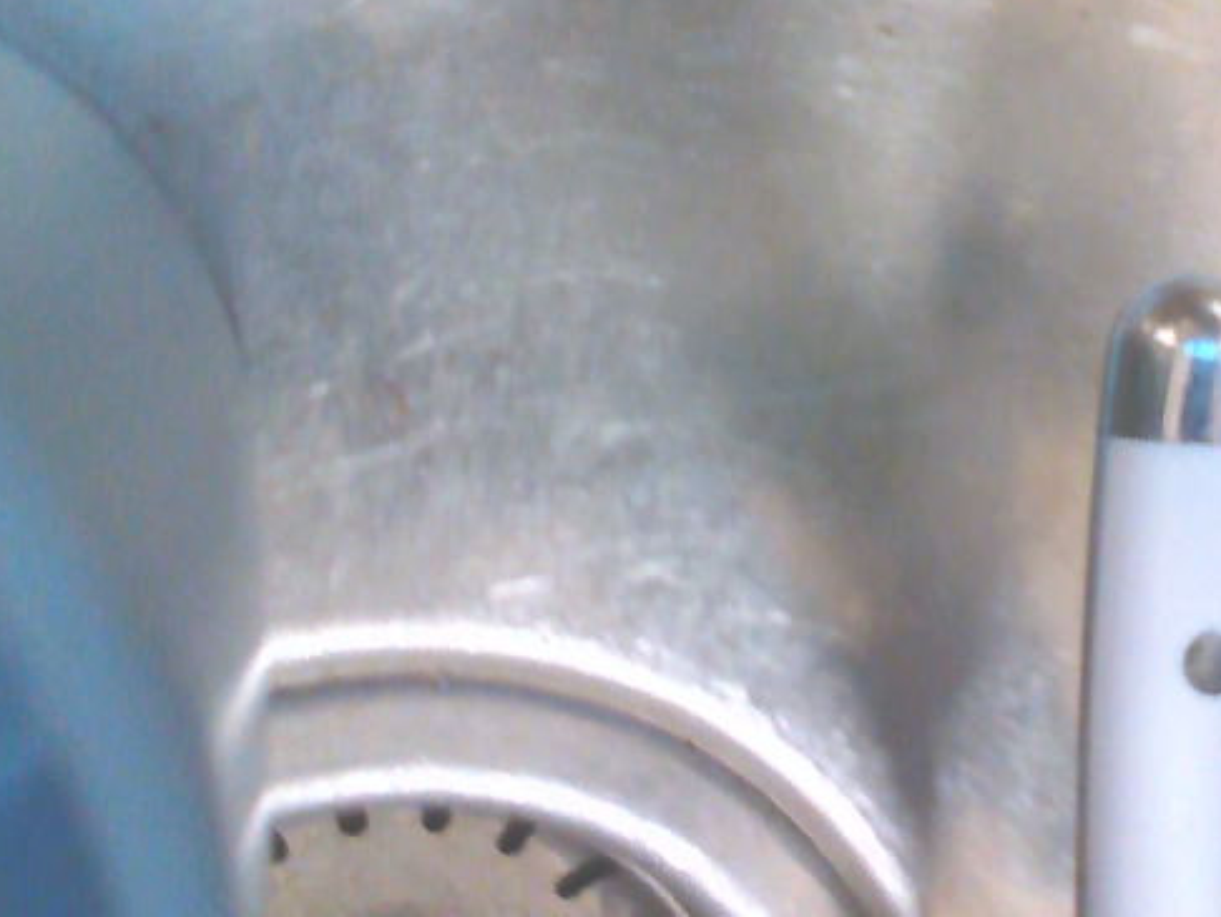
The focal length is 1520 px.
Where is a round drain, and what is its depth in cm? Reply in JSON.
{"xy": [365, 860], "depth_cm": 14.6}
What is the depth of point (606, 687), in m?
0.15
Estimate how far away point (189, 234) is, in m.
0.13
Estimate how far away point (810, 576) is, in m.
0.15
